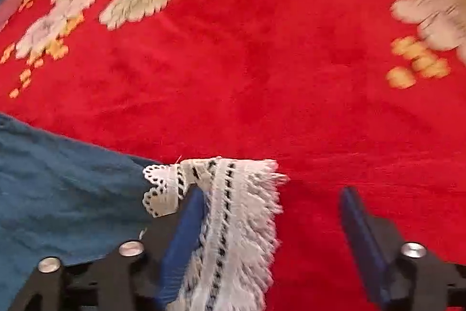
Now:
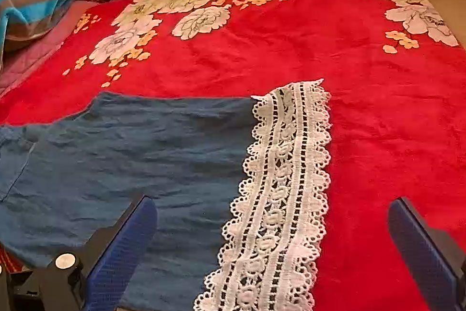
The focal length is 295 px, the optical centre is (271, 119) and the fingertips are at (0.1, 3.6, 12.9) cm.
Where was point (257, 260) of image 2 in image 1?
out of view
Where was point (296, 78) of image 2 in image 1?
[235, 123]
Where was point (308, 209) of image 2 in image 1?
out of view
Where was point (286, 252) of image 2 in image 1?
out of view
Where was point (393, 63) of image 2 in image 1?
[401, 108]
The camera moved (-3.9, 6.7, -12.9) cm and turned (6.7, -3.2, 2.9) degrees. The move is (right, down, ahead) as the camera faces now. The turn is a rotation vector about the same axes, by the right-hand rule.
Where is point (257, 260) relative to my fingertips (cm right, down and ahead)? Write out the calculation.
Match in image 1: out of view, so can't triangulate
Depth by eye ≈ 15.5 cm
Right of the camera ≈ -0.8 cm
Down from the camera ≈ 8.1 cm
From the fingertips = (right, down, depth) - fingertips = (-0.8, 8.1, 15.5) - (0.1, 3.6, 12.9) = (-0.9, 4.5, 2.6) cm
Between the fingers? no
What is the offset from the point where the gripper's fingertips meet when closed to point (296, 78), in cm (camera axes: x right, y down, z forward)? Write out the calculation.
Match in image 1: (235, 123)
Lens distortion: small
Corrected for the turn = (235, 123) rotated by (-6.7, 3.2, -2.9) degrees = (253, 159)
Shift in y = 159 - 78 = 81 px
Pixels from centre = 159 - 119 = 40 px
Depth = (focal length × move down - pixels from centre × move ahead) / shift = (295 × 6.7 - 40 × (-12.9)) / 81 = (1976.5 - (-516)) / 81 = 2492.5 / 81 = 30.8 cm
Right of the camera = (x - centre x) × depth / focal length = (296 - 271) × 30.8 / 295 = 2.6 cm
Down from the camera = (y - centre y) × depth / focal length = (78 - 119) × 30.8 / 295 = -4.3 cm
From the fingertips = (right, down, depth) - fingertips = (2.6, -4.3, 30.8) - (0.1, 3.6, 12.9) = (2.5, -7.9, 17.9) cm
Between the fingers? no
